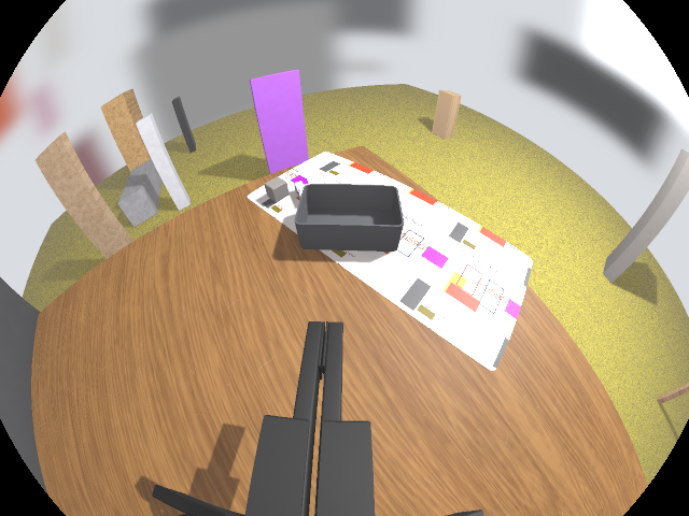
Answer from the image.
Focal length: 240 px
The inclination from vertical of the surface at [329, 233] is 0 degrees.
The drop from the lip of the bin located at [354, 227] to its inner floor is 5.1 centimeters.
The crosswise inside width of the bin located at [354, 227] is 9.0 centimeters.
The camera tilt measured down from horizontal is 53 degrees.
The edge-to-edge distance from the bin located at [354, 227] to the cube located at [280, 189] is 6.5 centimeters.
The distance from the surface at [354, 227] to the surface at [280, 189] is 18.9 centimeters.
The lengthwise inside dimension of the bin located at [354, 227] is 14.6 centimeters.
